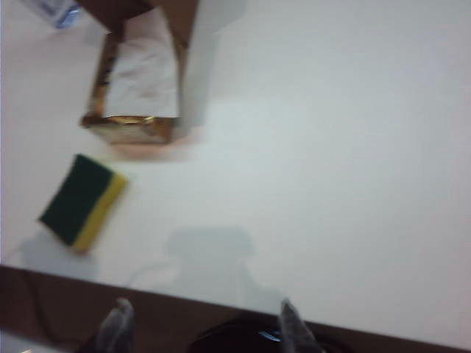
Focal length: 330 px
Q: Left or right: which way must the jaws travel to line up with the sponge seen at (79, 201)?
A: left
Q: Question for the scene: gripper goes 6 in ahead in its facing direction — is the sponge seen at (79, 201) still beyond it?
A: Yep.
